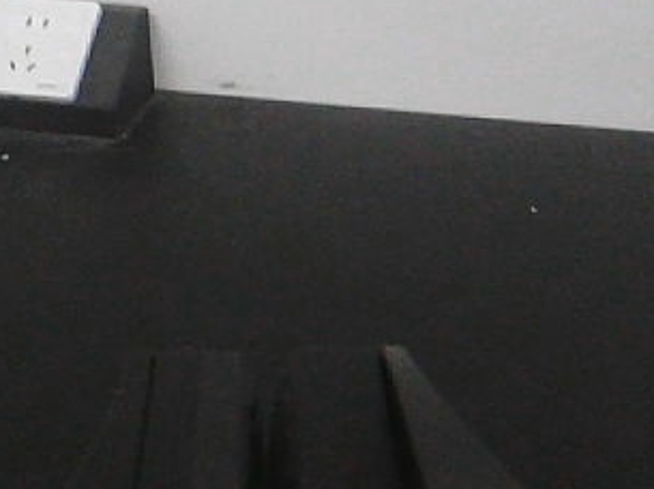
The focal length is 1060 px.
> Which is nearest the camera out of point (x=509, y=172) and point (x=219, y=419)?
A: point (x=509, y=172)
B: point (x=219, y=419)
B
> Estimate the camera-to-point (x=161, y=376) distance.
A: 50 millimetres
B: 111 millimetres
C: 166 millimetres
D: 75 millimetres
B
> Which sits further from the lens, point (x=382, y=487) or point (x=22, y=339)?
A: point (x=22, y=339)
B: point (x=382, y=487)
A
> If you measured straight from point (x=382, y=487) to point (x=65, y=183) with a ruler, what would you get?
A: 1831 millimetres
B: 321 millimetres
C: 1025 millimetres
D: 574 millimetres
D
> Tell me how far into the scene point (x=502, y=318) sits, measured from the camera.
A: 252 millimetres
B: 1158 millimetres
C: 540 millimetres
C
